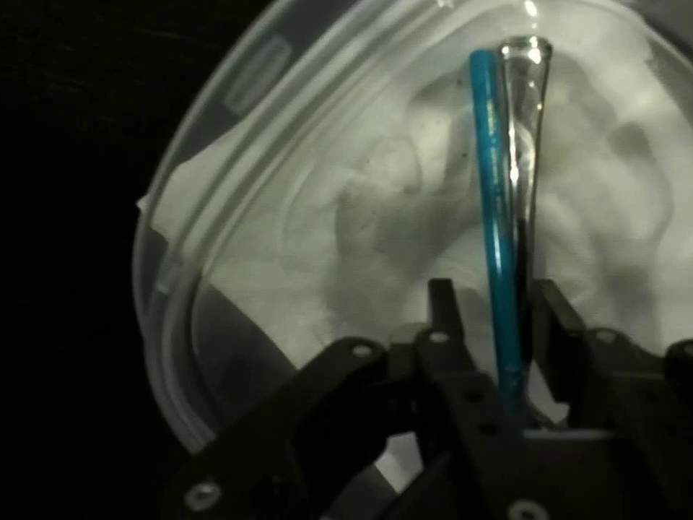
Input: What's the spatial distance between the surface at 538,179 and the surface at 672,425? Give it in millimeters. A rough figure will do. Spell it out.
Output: One hundred four millimetres
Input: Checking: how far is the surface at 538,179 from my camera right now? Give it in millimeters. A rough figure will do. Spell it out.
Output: One hundred seventy-three millimetres
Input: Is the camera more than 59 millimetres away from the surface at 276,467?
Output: Yes
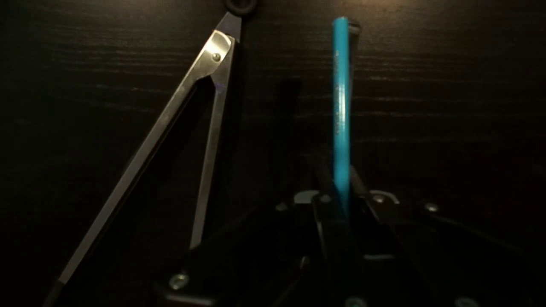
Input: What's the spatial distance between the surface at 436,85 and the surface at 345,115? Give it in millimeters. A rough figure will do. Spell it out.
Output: One hundred thirteen millimetres
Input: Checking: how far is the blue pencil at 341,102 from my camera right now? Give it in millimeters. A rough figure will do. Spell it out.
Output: One hundred fifty-six millimetres
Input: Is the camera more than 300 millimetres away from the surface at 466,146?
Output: No
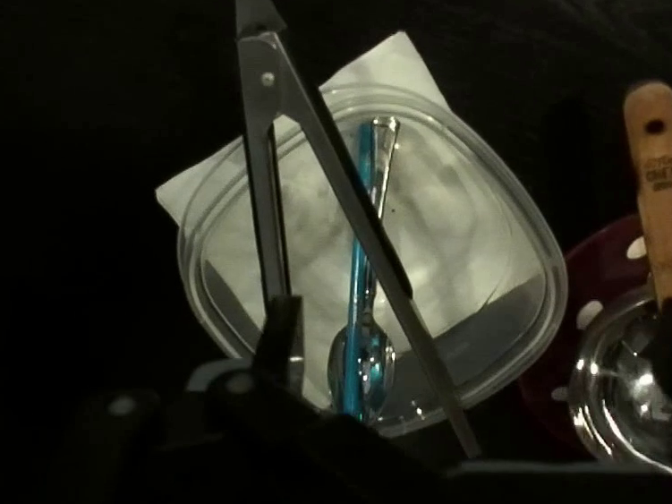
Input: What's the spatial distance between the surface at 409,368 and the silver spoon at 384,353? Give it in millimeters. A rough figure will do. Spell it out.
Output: Twenty-six millimetres
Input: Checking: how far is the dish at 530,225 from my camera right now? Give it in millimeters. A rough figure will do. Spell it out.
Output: Two hundred eighty-four millimetres
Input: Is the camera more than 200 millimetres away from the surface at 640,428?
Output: Yes
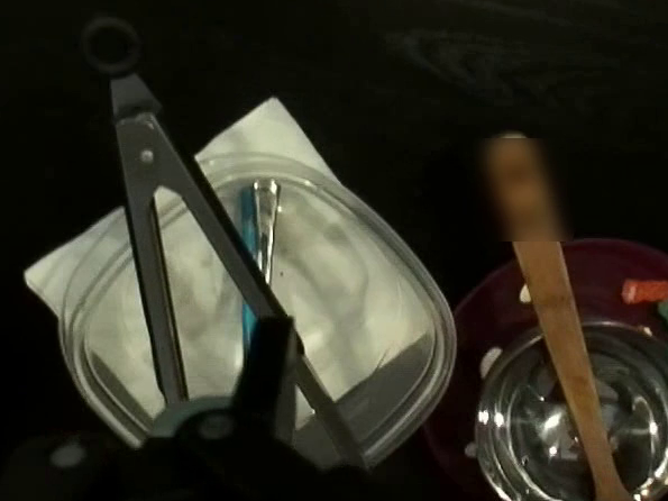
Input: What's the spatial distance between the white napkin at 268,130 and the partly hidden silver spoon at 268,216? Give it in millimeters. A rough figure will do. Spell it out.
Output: Forty-five millimetres
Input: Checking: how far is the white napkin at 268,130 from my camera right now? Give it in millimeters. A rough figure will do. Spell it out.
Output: Four hundred twenty-two millimetres
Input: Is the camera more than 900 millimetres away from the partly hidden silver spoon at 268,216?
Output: No
